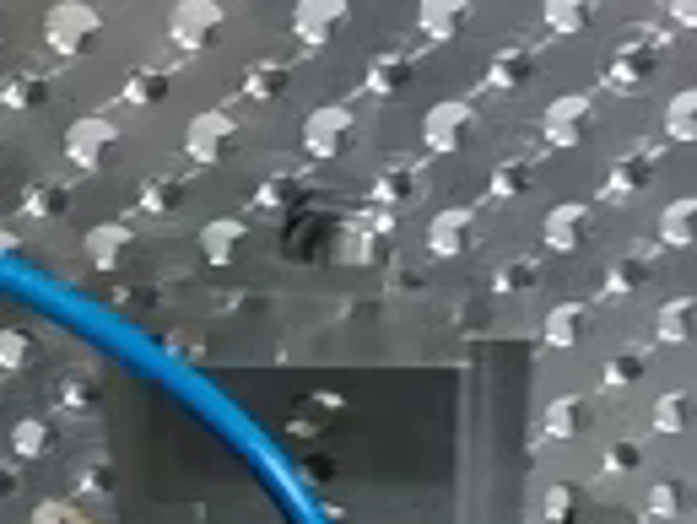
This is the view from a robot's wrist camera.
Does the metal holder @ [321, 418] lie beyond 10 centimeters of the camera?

yep

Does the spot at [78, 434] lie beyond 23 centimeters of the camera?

yep

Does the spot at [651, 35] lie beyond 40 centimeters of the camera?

nope

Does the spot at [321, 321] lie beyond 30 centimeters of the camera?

nope

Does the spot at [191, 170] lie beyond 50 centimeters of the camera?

nope

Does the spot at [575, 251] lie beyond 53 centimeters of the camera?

nope

